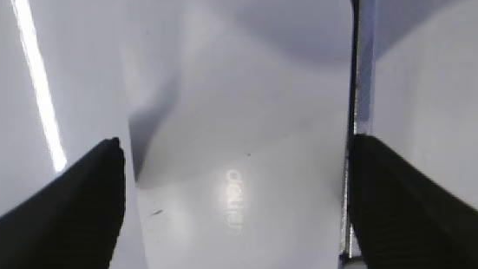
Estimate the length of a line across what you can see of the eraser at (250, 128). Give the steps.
Actual span ≈ 6.3 cm
Edge pixels: (130, 128), (345, 128)
Span in pixels = 345 − 130 = 215 px
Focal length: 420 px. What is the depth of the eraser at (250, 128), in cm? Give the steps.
Depth = focal length × actual span ÷ span in pixels = 420 × 6.3 ÷ 215 = 12.3 cm
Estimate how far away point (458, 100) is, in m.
0.154
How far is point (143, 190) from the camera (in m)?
0.134
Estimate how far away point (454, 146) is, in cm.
16.0
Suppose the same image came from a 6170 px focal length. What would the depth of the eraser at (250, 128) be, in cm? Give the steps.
Depth = focal length × actual span ÷ span in pixels = 6170 × 6.3 ÷ 215 = 180.8 cm
